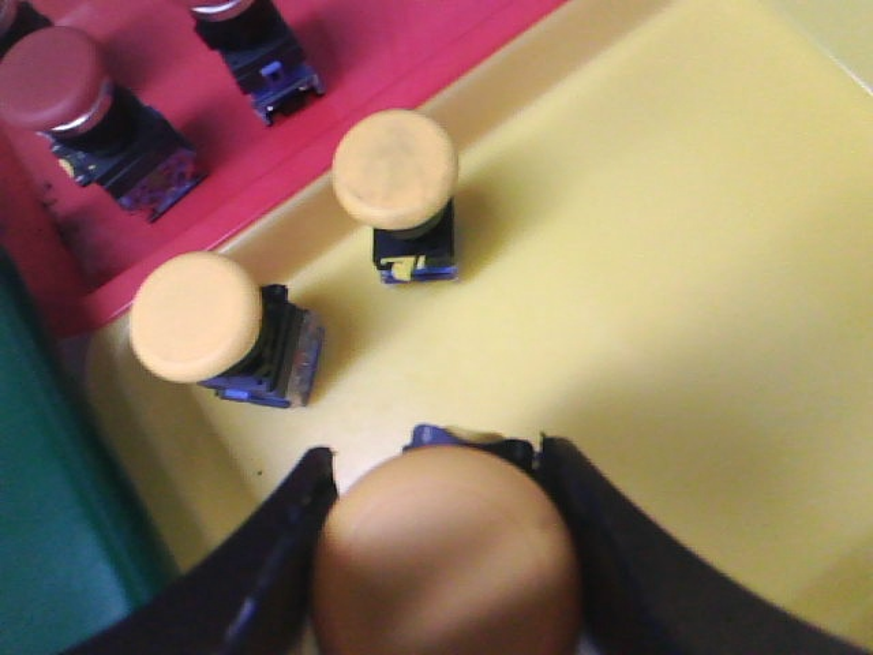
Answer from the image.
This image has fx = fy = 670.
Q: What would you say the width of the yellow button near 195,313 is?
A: around 37 millimetres
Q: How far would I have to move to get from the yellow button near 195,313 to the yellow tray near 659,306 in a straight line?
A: around 165 millimetres
